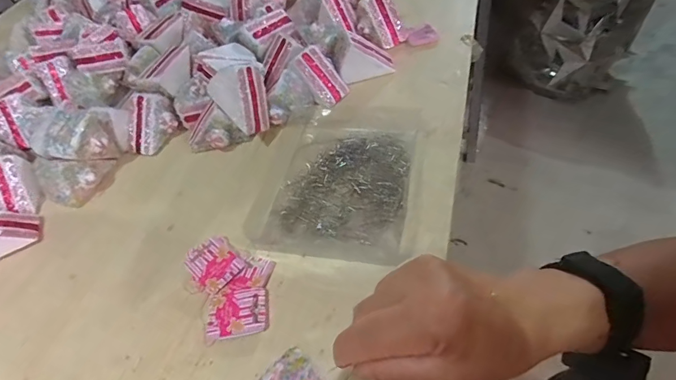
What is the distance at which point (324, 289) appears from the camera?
17.03 inches

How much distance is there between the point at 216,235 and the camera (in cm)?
50.2

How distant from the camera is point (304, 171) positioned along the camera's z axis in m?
0.544

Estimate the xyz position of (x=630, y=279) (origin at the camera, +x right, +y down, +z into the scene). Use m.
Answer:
(0.180, 0.055, 0.255)

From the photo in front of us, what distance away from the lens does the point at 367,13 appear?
734mm

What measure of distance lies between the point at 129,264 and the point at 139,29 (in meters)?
0.511

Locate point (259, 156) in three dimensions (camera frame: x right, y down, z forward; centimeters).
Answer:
(-11.1, -4.7, 58.4)

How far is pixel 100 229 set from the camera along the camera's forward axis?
542mm

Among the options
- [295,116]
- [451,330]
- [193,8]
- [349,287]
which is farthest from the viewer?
[193,8]

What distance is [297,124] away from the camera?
2.007 ft

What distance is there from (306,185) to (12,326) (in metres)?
0.366

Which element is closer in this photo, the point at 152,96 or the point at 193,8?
the point at 152,96

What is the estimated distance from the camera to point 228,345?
15.97 inches

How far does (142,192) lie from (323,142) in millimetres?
259

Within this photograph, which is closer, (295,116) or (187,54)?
(295,116)

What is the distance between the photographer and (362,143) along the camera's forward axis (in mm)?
564

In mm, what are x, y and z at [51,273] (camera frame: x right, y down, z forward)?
(-350, 102, 505)

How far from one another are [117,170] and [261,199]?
248mm

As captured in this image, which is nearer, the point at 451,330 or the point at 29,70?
the point at 451,330

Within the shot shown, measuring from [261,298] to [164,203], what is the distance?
214 millimetres

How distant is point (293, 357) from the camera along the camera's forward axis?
25.3 centimetres

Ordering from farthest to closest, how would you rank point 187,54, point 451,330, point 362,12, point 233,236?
point 362,12, point 187,54, point 233,236, point 451,330

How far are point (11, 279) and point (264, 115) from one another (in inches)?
14.76
